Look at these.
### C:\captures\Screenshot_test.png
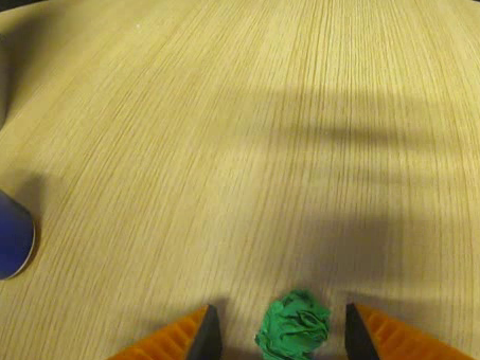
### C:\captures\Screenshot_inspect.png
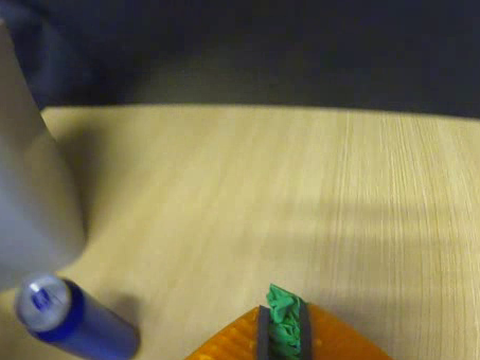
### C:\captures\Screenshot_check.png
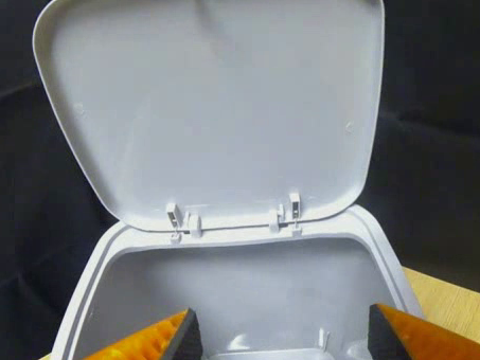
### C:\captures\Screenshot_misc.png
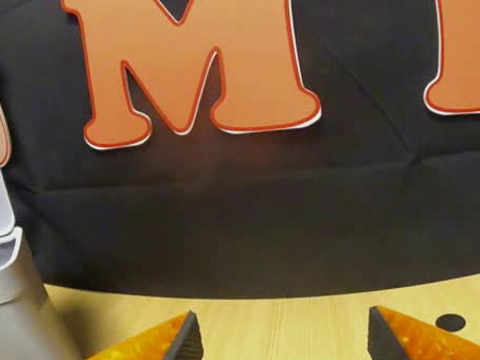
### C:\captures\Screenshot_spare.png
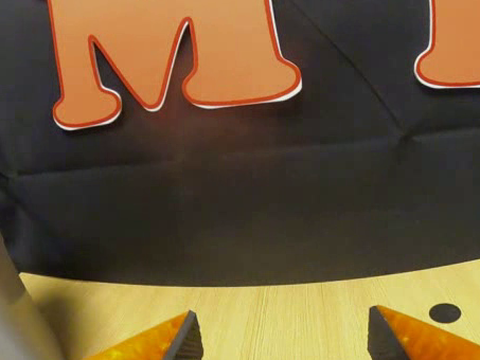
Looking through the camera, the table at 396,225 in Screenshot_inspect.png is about 11.0 inches away.
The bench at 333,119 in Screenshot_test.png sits 8.7 inches from the camera.
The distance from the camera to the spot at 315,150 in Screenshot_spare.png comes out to 20.9 inches.
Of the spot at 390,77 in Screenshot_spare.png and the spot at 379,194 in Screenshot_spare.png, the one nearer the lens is the spot at 390,77 in Screenshot_spare.png.
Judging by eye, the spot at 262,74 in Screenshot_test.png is 9.9 inches from the camera.
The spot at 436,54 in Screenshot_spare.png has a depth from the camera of 17.0 inches.
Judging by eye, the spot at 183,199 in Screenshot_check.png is 12.7 inches from the camera.
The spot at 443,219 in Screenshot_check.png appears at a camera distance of 16.4 inches.
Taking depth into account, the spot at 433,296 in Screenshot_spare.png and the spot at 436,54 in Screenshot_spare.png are 19.7 inches apart.
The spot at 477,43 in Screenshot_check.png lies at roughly 10.6 inches from the camera.
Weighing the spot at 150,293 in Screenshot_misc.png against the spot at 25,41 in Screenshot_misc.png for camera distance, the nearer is the spot at 25,41 in Screenshot_misc.png.
